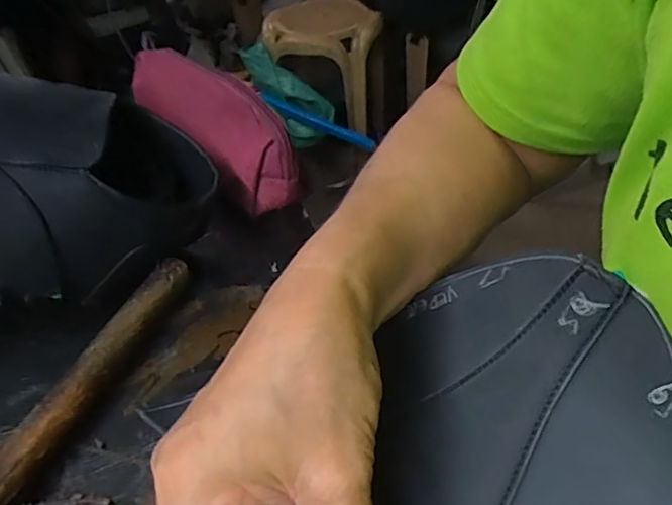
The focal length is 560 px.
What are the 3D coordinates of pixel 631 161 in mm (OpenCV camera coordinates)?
(117, -36, 223)

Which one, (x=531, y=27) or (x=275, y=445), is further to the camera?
(x=531, y=27)

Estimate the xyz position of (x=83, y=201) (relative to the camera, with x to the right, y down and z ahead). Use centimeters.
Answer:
(-14.3, -2.9, 31.7)

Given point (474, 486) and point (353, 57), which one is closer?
point (474, 486)

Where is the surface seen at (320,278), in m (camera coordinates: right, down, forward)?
(-0.006, 0.009, 0.205)

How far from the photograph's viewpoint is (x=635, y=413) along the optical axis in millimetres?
195

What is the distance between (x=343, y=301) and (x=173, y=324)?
0.612 feet

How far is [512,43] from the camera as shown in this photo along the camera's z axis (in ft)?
0.880

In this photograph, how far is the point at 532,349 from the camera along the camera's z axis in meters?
0.226

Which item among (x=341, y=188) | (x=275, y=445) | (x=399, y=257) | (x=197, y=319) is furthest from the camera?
(x=341, y=188)

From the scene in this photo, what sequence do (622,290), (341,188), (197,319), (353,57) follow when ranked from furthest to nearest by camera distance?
(341,188)
(353,57)
(197,319)
(622,290)

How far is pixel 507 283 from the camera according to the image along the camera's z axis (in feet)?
0.813

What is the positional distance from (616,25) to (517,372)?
5.49 inches

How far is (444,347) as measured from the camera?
251 mm

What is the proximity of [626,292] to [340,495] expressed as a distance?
129 millimetres

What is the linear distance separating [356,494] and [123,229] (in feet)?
0.727

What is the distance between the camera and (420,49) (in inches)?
62.73

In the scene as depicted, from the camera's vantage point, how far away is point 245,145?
421mm

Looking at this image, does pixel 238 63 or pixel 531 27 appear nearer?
pixel 531 27

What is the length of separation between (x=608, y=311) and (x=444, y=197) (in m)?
0.092

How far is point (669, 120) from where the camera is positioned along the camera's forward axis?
7.79 inches

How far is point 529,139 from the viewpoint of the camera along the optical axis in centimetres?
29.4

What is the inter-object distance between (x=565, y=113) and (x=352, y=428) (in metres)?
0.182
